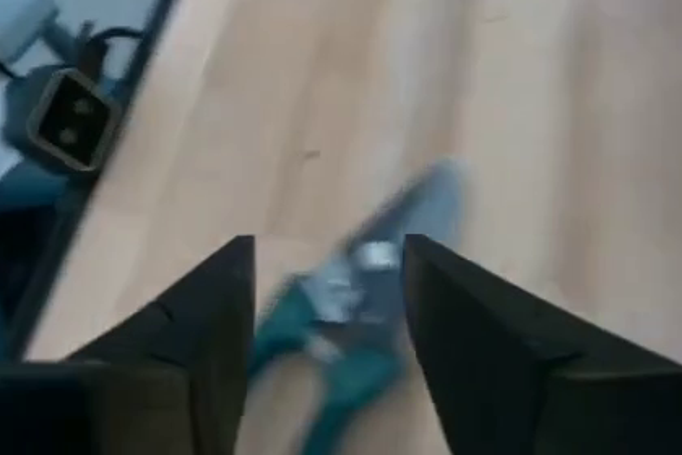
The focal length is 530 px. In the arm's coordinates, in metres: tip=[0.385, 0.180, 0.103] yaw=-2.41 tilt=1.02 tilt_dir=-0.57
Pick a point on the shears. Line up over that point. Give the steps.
Shears: pixel (354, 301)
Going straight down, the gripper lands at: (419, 363)
Gap right in the picture ≈ -0.016 m
Gap up in the picture ≈ 0.020 m
Picture right, in the arm's axes = (cos(yaw), sin(yaw)) = (cos(-2.41), sin(-2.41)) = (-0.744, -0.668)
Picture up, in the arm's axes = (-sin(yaw), cos(yaw)) = (0.668, -0.744)
Move = gap right × picture right + gap up × picture up = -0.016 × (-0.744, -0.668) + 0.020 × (0.668, -0.744) = (0.025, -0.004) m
Goal = tip + move = (0.385, 0.180) + (0.025, -0.004) = (0.410, 0.176) m
Length of the move = √(0.025² + (-0.004)²) = 0.025 m
Already lined up (within 0.02 m)? 0.025 ≥ 0.02, so no
